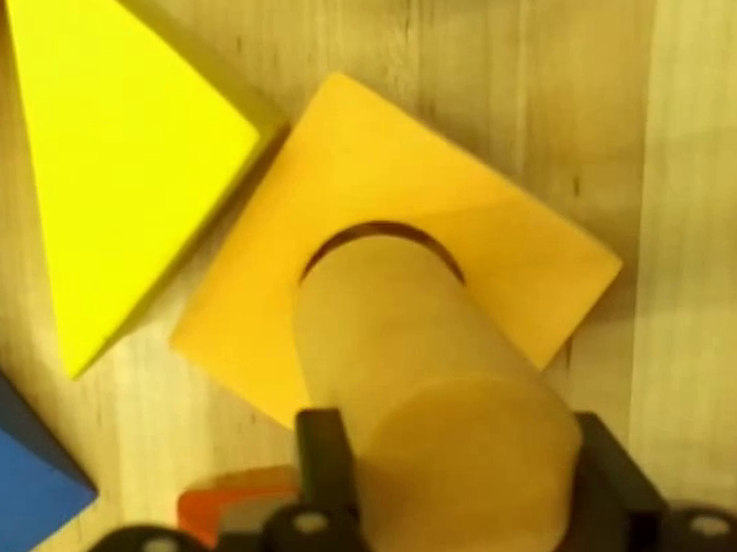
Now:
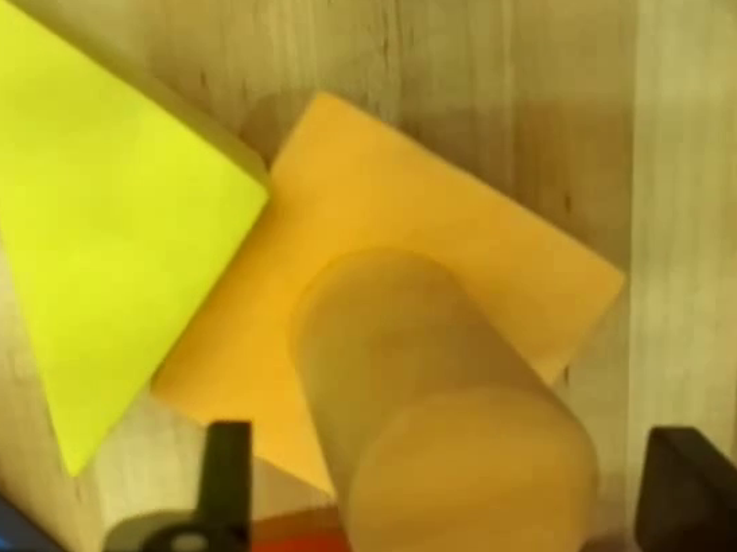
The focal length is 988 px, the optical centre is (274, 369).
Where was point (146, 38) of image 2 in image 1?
[193, 4]
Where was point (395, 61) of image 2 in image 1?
[415, 38]
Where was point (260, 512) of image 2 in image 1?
[262, 461]
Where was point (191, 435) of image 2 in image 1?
[203, 377]
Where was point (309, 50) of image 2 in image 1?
[335, 23]
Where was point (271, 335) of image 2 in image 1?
[265, 276]
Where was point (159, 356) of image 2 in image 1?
[151, 274]
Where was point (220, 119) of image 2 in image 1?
[248, 79]
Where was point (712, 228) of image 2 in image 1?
[725, 226]
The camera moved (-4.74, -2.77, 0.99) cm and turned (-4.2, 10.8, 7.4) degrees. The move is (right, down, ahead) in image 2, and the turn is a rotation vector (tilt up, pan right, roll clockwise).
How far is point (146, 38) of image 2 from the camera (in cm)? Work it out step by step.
In image 1: (193, 4)
Lens distortion: small
Corrected for the turn = (193, 4) rotated by (4.2, -10.8, -7.4) degrees = (-60, -70)
Disparity in x = -60 - 146 = -206 px
Pixels from centre = -60 - 274 = -334 px
Depth = (focal length × move right - pixels from centre × move ahead) / disparity = (988 × (-4.74) - (-334) × 0.99) / (-206) = (-4683.12 - (-330.66)) / (-206) = -4352.46 / (-206) = 21.1 cm
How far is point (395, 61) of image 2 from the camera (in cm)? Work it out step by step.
In image 1: (415, 38)
Lens distortion: small
Corrected for the turn = (415, 38) rotated by (4.2, -10.8, -7.4) degrees = (180, -47)
Disparity in x = 180 - 395 = -215 px
Pixels from centre = 180 - 274 = -94 px
Depth = (focal length × move right - pixels from centre × move ahead) / disparity = (988 × (-4.74) - (-94) × 0.99) / (-215) = (-4683.12 - (-93.06)) / (-215) = -4590.06 / (-215) = 21.3 cm
